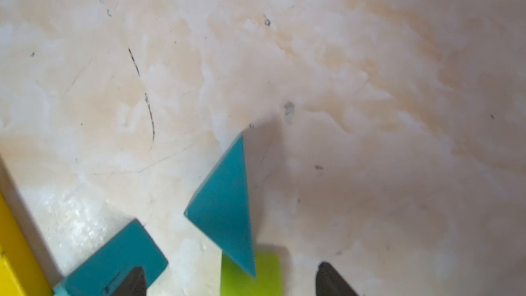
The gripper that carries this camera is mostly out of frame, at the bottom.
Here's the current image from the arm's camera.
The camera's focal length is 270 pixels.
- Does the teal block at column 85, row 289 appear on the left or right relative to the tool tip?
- Left, I think.
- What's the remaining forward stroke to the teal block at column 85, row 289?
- The teal block at column 85, row 289: 1.4 cm.
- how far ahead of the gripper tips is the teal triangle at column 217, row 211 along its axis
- 2.5 cm ahead.
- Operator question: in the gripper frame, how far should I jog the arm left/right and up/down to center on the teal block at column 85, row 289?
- It's 6.3 cm to the left and 2.3 cm down in the gripper's frame.
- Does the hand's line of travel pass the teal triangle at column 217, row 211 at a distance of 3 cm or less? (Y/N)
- Y
